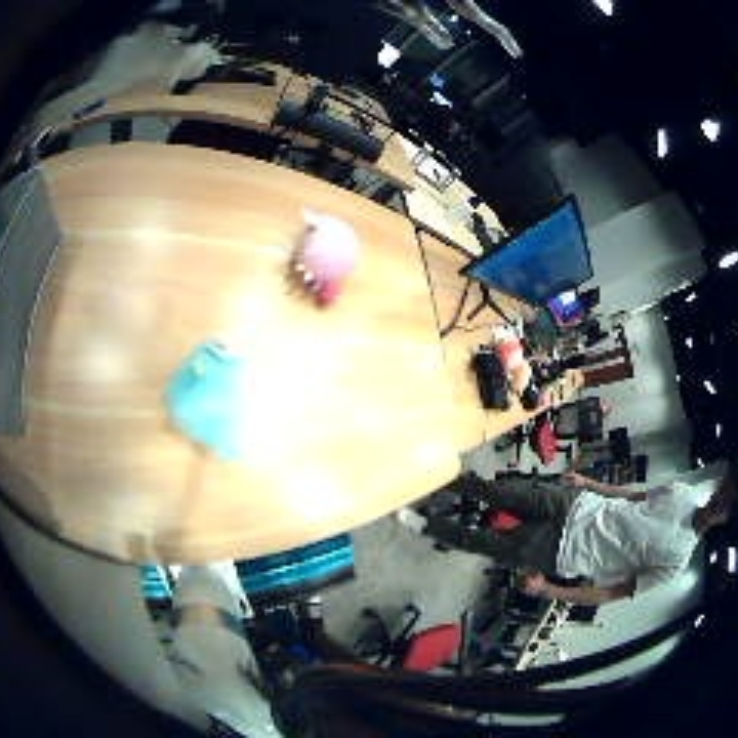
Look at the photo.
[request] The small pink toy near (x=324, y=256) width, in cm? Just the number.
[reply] 9.8
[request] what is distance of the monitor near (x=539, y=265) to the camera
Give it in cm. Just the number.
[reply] 65.5
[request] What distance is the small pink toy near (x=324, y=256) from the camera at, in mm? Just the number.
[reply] 349
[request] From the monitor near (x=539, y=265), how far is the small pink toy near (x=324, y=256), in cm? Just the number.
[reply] 71.7
